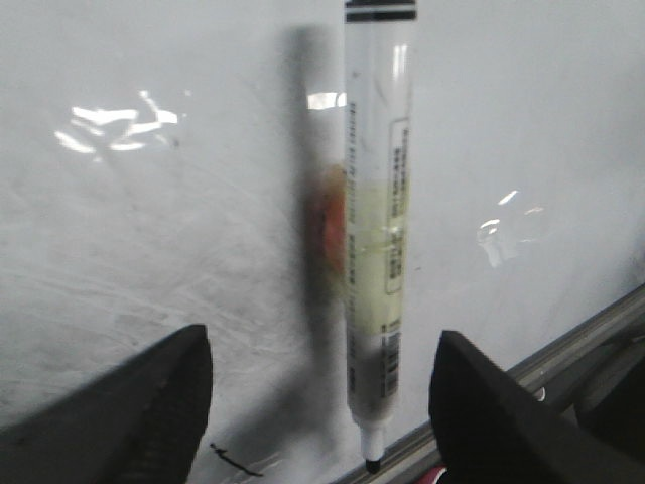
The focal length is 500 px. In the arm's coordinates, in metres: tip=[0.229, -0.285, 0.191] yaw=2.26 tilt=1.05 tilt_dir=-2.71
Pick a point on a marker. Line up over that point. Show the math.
Marker: at (379, 30)
Where the gripper would land: (261, 408)
Error right in the image ≈ -0.013 m (as if seen from straight overhead; perspective puts the point's pixel right of the landing spot)
Error up in the image ≈ 0.051 m
Image right, in the arm's axes = (cos(yaw), sin(yaw)) = (cos(2.26), sin(2.26)) = (-0.636, 0.772)
Image up, in the arm's axes = (-sin(yaw), cos(yaw)) = (-0.772, -0.636)
Move = error right · image right + error up · image up = -0.013 · (-0.636, 0.772) + 0.051 · (-0.772, -0.636) = (-0.031, -0.042) m
New position = tip + move = (0.229, -0.285) + (-0.031, -0.042) = (0.198, -0.327) m
Distance to move = √((-0.031)² + (-0.042)²) = 0.052 m
Lined up already (within 0.02 m)? 0.052 ≥ 0.02, so no
